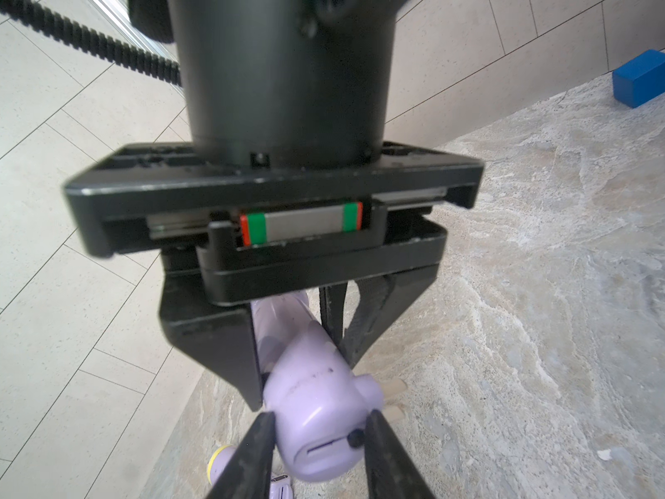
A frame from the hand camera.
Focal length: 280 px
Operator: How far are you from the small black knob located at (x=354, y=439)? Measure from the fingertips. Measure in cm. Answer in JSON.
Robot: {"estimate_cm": 1.5}
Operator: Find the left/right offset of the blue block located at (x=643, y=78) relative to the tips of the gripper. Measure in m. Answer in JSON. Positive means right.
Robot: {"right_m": 0.298}
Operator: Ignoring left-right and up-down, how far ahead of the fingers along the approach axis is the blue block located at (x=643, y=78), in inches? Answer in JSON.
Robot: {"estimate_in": 9.4}
